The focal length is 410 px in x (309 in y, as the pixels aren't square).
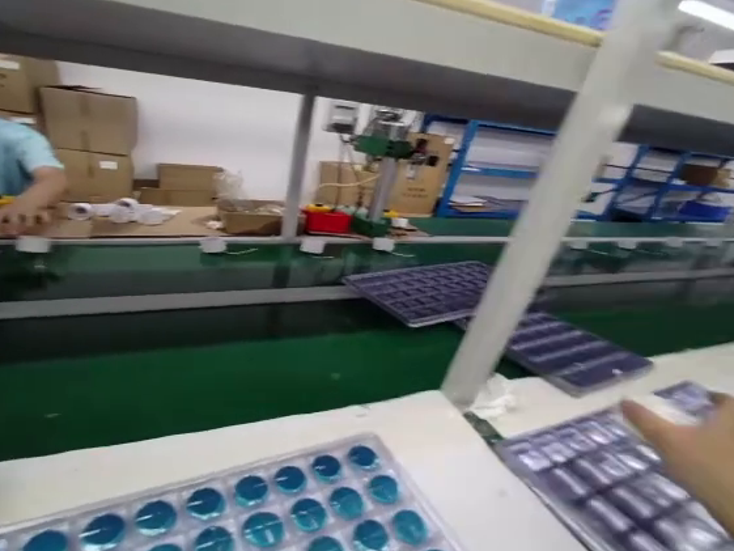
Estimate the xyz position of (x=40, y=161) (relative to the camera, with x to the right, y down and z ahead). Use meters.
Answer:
(-0.910, -0.422, 1.027)

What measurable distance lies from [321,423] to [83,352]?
2.453 ft

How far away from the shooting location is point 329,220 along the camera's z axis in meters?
1.105

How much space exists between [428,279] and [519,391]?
35.8 cm

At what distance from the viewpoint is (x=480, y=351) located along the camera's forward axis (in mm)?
475

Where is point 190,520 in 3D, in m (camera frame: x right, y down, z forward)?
(-0.138, 0.252, 0.321)

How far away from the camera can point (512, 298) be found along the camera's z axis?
43.7cm

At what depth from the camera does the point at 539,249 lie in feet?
1.338

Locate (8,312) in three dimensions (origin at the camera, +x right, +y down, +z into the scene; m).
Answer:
(-0.761, 0.104, 0.796)

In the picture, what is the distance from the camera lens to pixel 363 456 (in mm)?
414

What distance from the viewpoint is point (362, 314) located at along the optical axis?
0.743 meters

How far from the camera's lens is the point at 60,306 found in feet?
2.732

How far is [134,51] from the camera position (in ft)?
2.131

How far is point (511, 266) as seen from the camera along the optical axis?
425 mm
